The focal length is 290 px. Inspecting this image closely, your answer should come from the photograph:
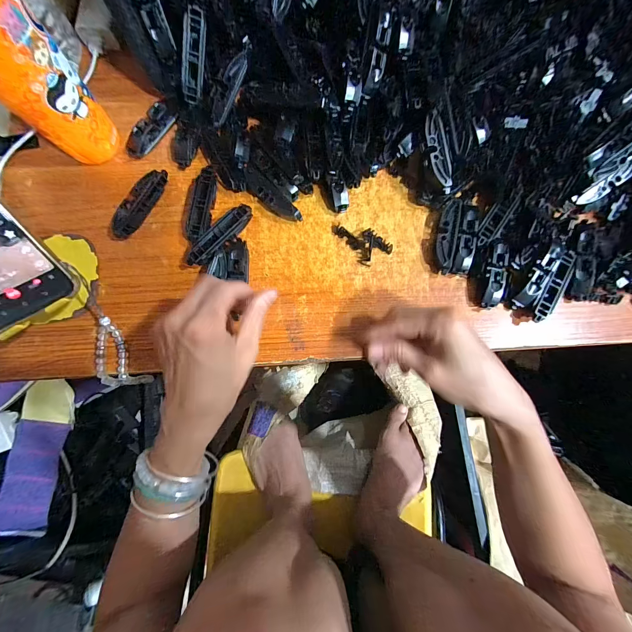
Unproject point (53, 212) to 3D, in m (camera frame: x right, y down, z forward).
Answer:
(-0.281, -0.110, 0.315)

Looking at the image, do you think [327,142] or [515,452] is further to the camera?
[327,142]

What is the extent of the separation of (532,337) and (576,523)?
17.9cm

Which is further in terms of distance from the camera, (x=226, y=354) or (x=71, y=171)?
(x=71, y=171)

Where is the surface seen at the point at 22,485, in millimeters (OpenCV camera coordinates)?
(-580, 335, 583)

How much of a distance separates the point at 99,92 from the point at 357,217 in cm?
32.7

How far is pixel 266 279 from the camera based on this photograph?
306 mm

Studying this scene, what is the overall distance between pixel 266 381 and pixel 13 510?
567 millimetres

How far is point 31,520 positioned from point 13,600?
14.53 inches

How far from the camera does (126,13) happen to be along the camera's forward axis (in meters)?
0.251

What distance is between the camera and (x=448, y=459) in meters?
0.654

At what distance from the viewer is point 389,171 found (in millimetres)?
326

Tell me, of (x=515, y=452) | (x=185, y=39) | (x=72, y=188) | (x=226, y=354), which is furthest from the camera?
(x=72, y=188)

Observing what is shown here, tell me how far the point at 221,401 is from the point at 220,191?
226 mm

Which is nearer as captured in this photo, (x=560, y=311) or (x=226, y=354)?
(x=226, y=354)

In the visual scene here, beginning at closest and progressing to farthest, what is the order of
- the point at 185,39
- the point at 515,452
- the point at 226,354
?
1. the point at 226,354
2. the point at 515,452
3. the point at 185,39

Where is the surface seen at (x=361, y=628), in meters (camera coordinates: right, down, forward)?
(0.049, 0.333, 0.314)

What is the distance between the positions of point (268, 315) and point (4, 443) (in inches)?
27.05

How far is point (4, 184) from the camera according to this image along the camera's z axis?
0.324 metres

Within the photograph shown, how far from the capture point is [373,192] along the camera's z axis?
0.323 meters

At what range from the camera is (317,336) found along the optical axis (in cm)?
29.6

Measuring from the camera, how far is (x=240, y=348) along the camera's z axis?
21.9 centimetres

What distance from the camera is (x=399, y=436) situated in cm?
46.4
